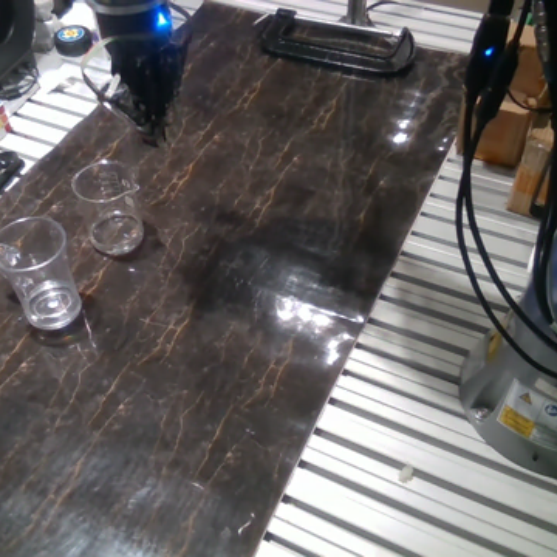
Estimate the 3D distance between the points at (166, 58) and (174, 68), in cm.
3.8
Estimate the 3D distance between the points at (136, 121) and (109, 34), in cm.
9.9
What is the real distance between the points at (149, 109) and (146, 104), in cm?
1.1
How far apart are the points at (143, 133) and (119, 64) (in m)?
0.10
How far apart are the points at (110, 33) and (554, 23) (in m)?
0.42
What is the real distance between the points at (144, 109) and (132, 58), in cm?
6.6
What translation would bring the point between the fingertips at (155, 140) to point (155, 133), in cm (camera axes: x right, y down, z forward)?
0.3, -0.3, -2.2
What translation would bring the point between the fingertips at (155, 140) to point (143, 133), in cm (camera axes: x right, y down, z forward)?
-1.1, -0.2, -2.4
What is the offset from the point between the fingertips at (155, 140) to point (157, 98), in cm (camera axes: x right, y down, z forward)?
0.5, -4.2, -2.9
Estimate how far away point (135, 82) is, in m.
0.76
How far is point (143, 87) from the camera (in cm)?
76.7
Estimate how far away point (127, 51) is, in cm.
72.4
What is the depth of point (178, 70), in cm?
81.1
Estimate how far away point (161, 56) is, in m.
0.77
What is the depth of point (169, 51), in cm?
78.7
